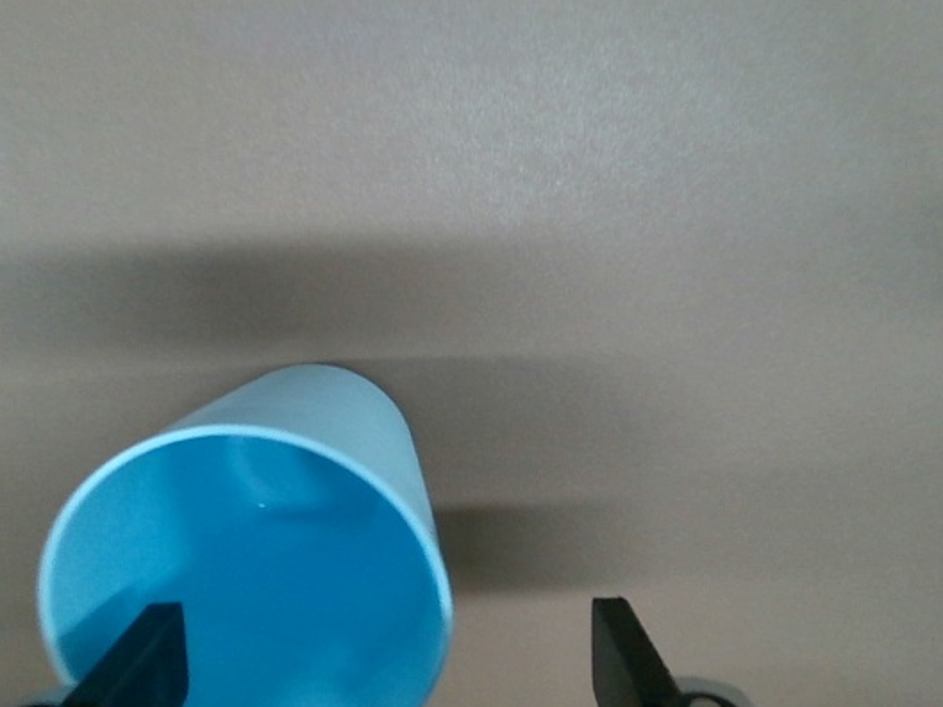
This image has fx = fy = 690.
Q1. How big is the sideways gap from the hand to the cup, and which way? No need to be exact.
A1. left by 4 centimeters

Q2. Tell me the along-axis distance from the gripper's tips to the cup. No need to be exact.
A2. about 4 centimeters

